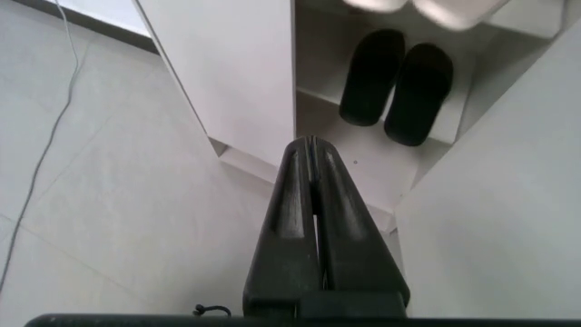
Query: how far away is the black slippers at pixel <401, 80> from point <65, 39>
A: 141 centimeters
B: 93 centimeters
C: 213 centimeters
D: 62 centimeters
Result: A
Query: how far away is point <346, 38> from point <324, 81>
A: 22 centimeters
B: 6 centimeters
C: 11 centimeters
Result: C
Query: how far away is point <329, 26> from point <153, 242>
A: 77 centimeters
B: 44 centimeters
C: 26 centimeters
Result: A
